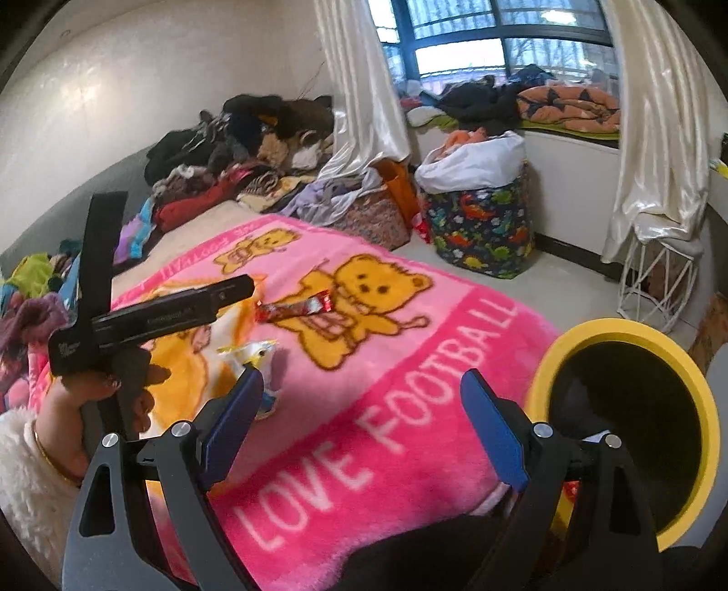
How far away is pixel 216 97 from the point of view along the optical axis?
1.63 m

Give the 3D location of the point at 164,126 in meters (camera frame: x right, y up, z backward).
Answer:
(-1.548, 1.344, -1.452)

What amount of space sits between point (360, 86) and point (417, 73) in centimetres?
100.5

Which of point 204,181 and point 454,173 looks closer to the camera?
point 454,173

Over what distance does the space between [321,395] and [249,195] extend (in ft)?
5.14

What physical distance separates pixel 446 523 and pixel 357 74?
1927 mm

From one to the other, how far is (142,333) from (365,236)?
1361 millimetres

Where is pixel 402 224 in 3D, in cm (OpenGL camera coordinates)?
(23.5, 42.5, -157.7)

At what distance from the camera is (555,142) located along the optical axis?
3.008 feet

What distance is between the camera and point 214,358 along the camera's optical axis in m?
0.32

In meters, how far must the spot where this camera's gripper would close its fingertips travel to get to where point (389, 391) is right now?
0.14

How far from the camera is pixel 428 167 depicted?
3.310 ft

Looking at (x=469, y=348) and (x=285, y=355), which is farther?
(x=285, y=355)

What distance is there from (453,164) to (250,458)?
43.21 inches

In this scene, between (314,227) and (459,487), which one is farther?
(314,227)

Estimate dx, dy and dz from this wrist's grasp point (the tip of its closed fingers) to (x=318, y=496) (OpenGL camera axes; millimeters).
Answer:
(-36, -121, -50)

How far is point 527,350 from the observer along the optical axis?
0.27 m

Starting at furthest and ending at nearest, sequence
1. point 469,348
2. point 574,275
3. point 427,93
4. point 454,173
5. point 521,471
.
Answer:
point 427,93
point 574,275
point 454,173
point 469,348
point 521,471

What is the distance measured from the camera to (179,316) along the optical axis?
0.14 meters

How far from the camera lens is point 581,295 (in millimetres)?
977

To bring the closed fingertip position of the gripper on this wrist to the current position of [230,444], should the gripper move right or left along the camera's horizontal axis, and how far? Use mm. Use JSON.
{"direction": "left", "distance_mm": 47}

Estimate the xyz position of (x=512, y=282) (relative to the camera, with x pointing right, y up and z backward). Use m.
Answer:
(0.684, 0.072, -1.143)

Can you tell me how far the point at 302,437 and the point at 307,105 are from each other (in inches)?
80.15

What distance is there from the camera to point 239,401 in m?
0.09

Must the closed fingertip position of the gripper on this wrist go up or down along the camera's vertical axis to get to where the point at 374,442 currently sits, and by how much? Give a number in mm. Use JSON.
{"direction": "down", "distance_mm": 89}

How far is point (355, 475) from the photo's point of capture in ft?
0.63

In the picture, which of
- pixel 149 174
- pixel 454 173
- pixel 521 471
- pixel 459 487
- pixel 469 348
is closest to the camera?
pixel 521 471
